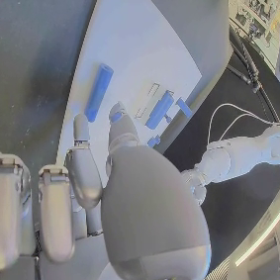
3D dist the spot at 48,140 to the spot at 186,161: 0.865 m.
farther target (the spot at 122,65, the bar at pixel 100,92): The spot at 122,65.
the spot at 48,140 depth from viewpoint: 0.128 m.
